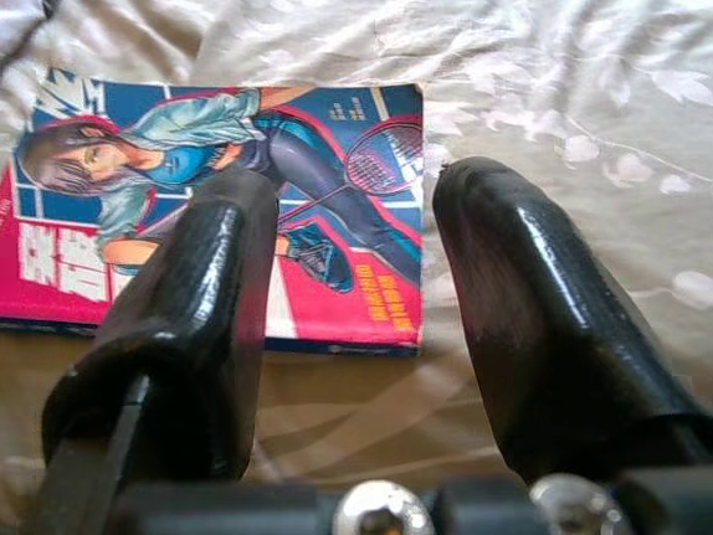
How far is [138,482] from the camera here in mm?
62

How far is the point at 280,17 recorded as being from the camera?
1.132 ft

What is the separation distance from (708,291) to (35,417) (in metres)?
0.308

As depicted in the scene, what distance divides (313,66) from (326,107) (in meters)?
0.061

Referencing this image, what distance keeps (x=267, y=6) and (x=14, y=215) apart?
0.222m

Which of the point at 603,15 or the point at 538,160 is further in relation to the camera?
the point at 603,15

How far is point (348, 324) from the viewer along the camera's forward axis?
0.693 feet

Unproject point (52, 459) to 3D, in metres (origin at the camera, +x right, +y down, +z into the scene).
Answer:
(-0.040, 0.025, 0.064)

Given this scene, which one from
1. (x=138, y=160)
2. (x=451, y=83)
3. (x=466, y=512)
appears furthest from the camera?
(x=451, y=83)

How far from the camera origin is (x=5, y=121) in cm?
28.9

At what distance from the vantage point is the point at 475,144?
0.280m

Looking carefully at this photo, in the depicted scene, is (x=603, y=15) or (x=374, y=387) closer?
(x=374, y=387)

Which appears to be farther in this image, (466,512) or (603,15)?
(603,15)

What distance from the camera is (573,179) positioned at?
267mm

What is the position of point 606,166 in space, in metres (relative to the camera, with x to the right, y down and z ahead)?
(0.136, -0.055, 0.271)

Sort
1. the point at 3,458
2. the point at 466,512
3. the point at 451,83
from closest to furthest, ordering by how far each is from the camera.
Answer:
the point at 466,512 < the point at 3,458 < the point at 451,83

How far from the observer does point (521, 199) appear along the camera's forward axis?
0.071 m

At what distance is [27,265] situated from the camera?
8.89 inches

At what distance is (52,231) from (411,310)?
175 mm

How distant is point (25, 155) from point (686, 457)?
11.72 inches

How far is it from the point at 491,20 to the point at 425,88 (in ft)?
0.296

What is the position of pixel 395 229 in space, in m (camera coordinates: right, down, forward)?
(0.018, -0.018, 0.237)

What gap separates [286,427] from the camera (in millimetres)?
212
